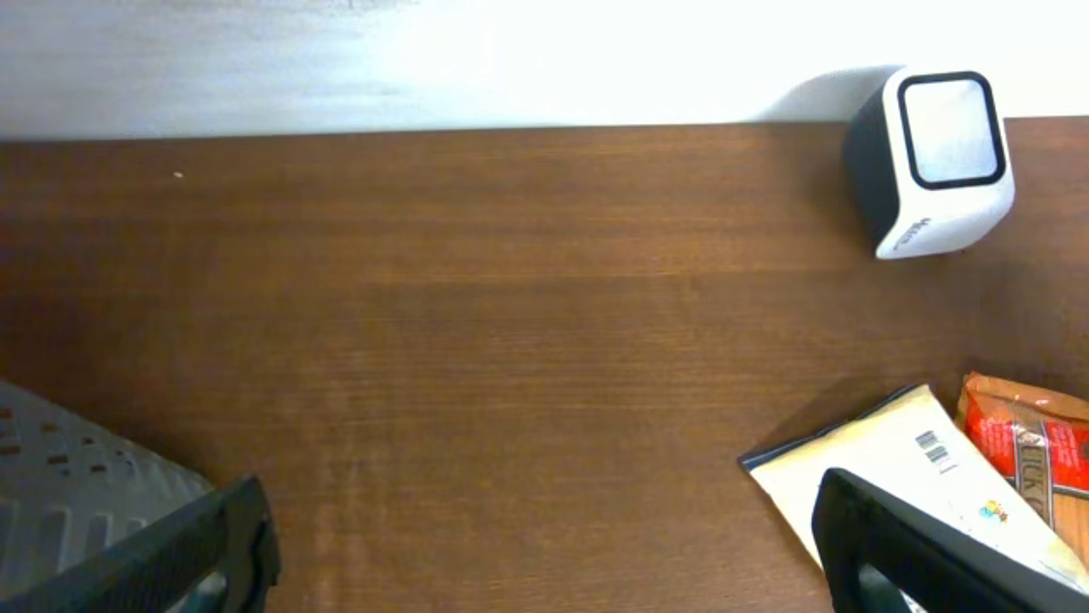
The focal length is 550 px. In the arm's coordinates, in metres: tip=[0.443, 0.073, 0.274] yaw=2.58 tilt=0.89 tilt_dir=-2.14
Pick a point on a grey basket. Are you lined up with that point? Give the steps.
Grey basket: pixel (89, 486)
Spot straight below the gripper: (539, 548)
Error right in the picture ≈ -0.180 m
Error up in the picture ≈ 0.016 m
Picture right, in the arm's axes = (cos(yaw), sin(yaw)) = (cos(2.58), sin(2.58)) = (-0.846, 0.533)
Picture up, in the arm's axes = (-sin(yaw), cos(yaw)) = (-0.533, -0.846)
Move = error right * picture right + error up * picture up = -0.180 * (-0.846, 0.533) + 0.016 * (-0.533, -0.846) = (0.144, -0.109) m
New position = tip + move = (0.443, 0.073) + (0.144, -0.109) = (0.587, -0.036) m
Distance to move = sqrt(0.144^2 + (-0.109)^2) = 0.181 m
Lined up (within 0.02 m)? 0.181 >= 0.02, so no
